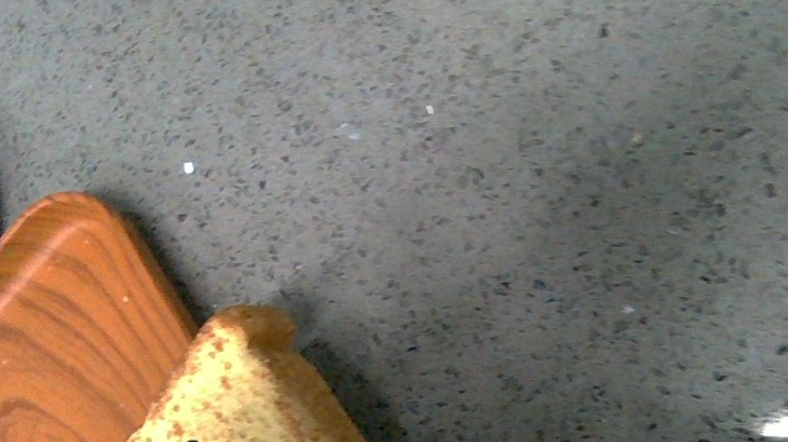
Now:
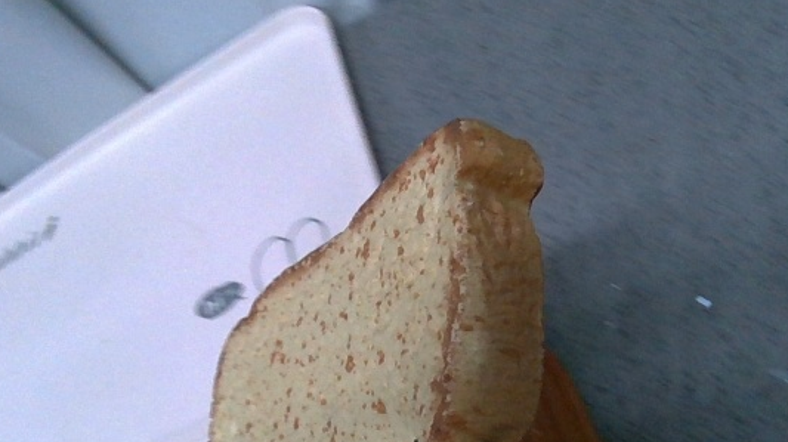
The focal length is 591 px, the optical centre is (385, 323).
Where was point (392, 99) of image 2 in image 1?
out of view
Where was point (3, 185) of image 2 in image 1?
out of view
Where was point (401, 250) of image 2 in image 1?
moved
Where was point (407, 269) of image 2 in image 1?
moved
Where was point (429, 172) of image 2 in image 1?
moved
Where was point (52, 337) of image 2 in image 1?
out of view
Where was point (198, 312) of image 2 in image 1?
out of view
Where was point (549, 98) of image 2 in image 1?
out of view
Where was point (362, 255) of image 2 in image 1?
moved
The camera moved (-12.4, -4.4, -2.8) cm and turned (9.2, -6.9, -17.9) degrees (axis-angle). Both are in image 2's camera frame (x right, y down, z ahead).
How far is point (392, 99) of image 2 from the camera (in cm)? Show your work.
Same point in image 1: out of view, so can't triangulate
Depth ≈ 33.3 cm
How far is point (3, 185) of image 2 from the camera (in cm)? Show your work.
Same point in image 1: out of view, so can't triangulate
Depth ≈ 45.2 cm
